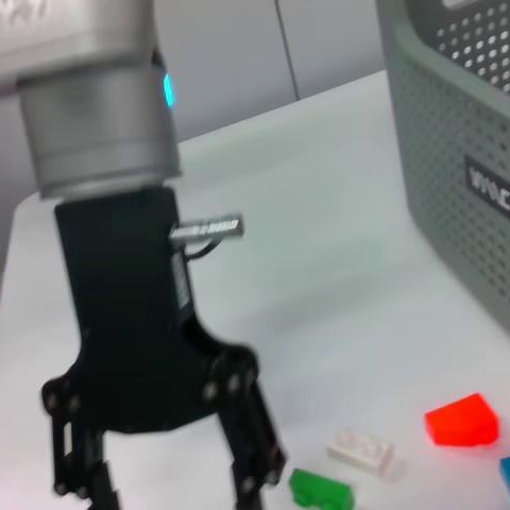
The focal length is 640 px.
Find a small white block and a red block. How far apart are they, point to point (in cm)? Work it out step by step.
Small white block: pixel (351, 446), depth ≈ 34.1 cm
Red block: pixel (466, 422), depth ≈ 32.4 cm
Gap across the image ≈ 5.8 cm
Depth gap = 34.1 - 32.4 = 1.7 cm
Straight-line distance = √(gap across the image² + depth gap²) = √(5.8² + 1.7²) = 6.0 cm
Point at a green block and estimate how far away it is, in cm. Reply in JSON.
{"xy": [313, 491], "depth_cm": 32.1}
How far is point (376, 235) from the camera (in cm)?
47.9
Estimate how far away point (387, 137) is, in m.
0.58
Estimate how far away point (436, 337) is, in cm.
39.0
